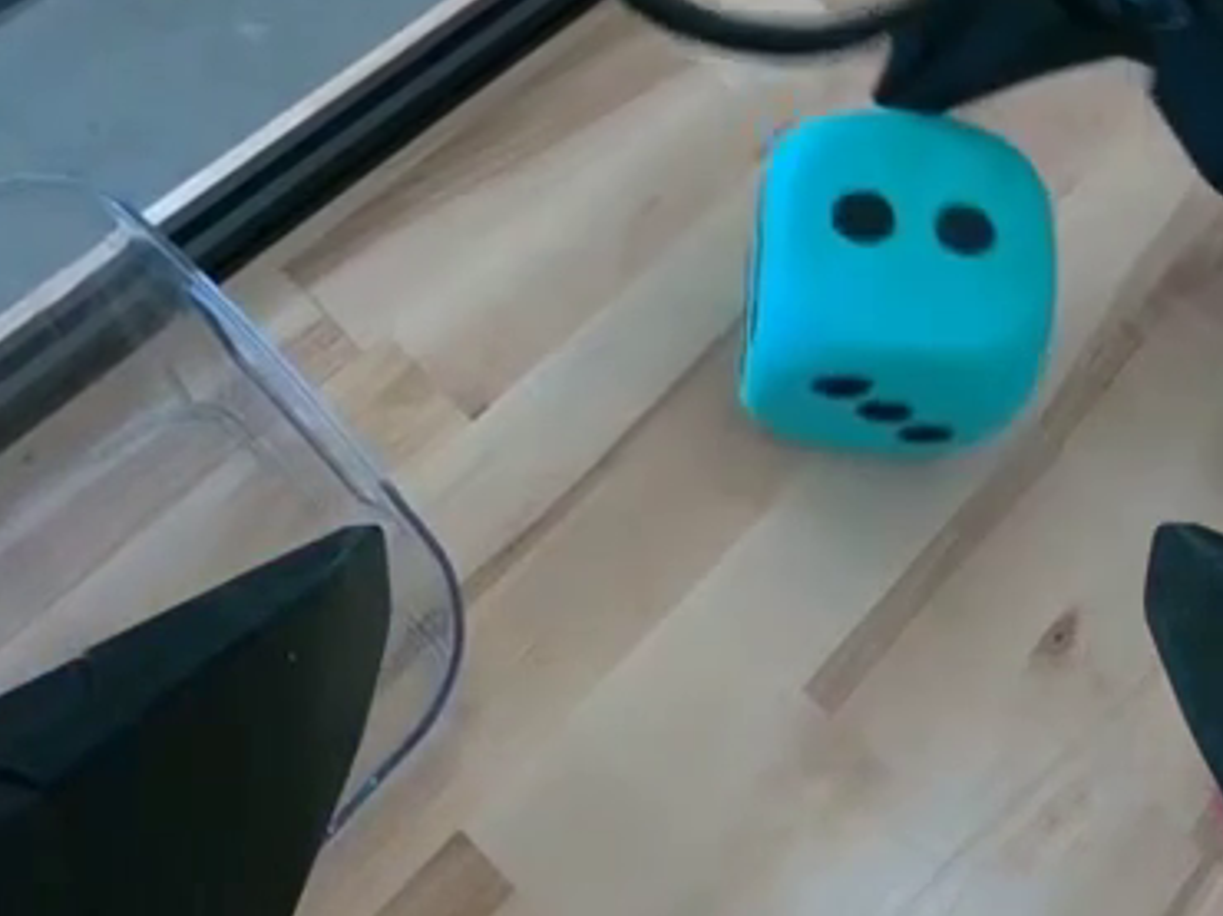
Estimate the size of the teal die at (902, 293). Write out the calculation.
Physical span ~ 9.8 cm
Edge pixels: (890, 451), (916, 114)
Apparent span = sqrt((916 - 890)**2 + (451 - 114)**2) = 338 px
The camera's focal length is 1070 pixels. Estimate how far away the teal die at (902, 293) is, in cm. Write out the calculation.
Depth = focal length * physical span / apparent span = 1070 * 9.8 / 338 = 31.0 cm
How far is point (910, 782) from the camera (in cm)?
30.9
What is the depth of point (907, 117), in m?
0.307
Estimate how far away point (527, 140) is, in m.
0.391
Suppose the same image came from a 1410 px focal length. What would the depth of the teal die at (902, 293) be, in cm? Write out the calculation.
Depth = focal length * physical span / apparent span = 1410 * 9.8 / 338 = 40.9 cm
